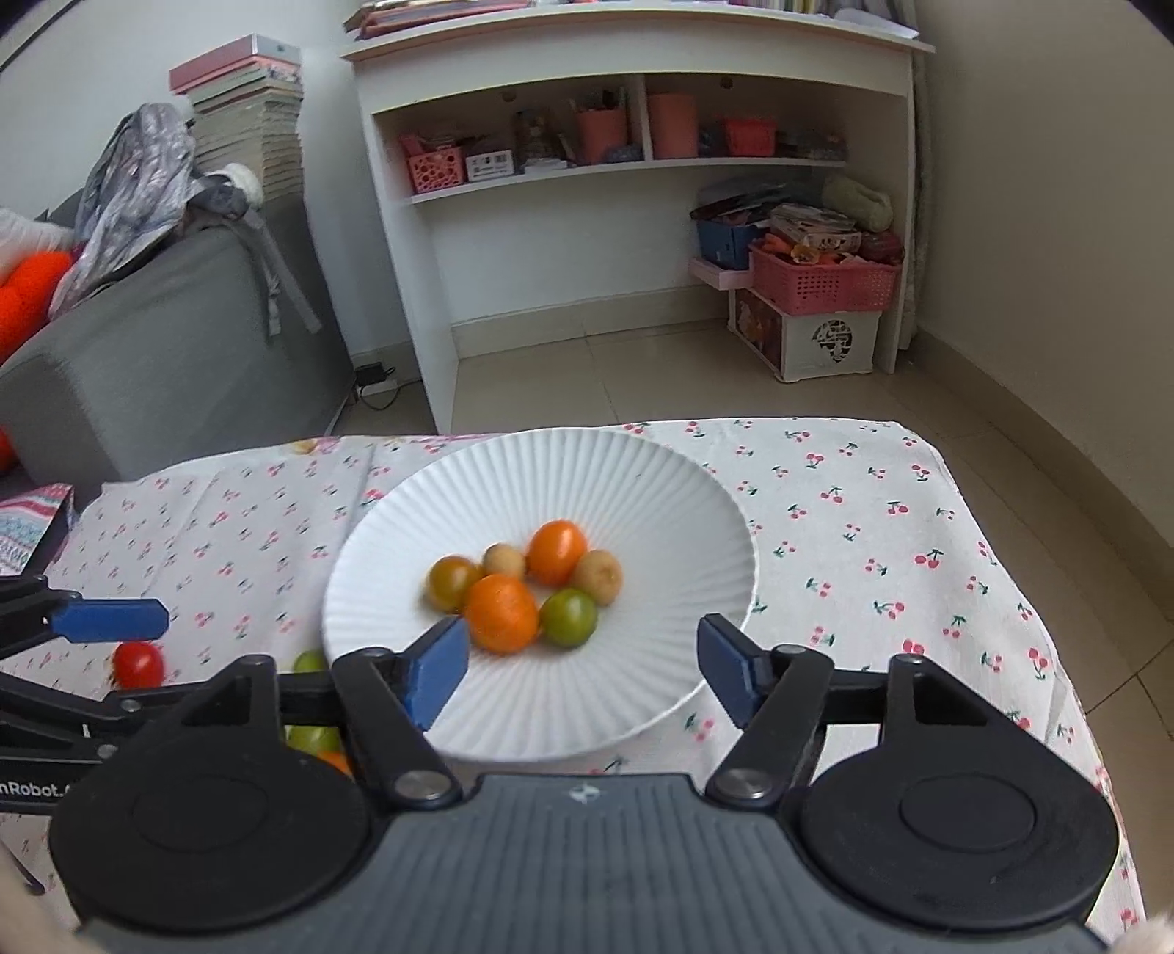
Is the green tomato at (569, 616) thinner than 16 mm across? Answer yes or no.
No.
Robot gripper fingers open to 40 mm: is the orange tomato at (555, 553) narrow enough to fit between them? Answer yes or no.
Yes.
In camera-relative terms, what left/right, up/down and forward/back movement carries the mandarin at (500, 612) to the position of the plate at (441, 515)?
45 mm to the left, 41 mm up, 70 mm forward.
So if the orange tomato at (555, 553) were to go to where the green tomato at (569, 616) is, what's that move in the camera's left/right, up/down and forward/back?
8 mm to the right, 26 mm down, 29 mm back.
